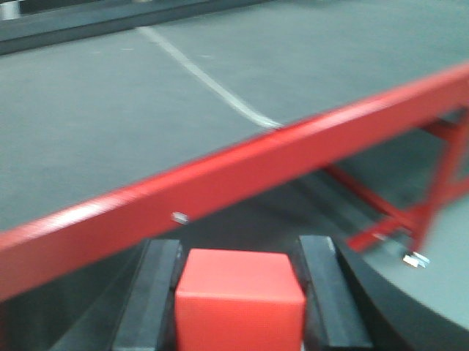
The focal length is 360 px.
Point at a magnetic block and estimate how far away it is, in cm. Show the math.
Position in the image: (241, 296)
Edges: (174, 299), (305, 299)
Apparent size = 305 - 174 = 131 px
True size ~ 3.3 cm
Distance from the camera = focal length * true size / apparent size = 360 * 3.3 / 131 = 9.1 cm
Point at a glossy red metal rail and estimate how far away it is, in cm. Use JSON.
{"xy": [220, 183], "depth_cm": 61.5}
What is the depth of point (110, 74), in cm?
95.3
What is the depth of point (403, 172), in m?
1.736
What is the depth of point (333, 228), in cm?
148.1
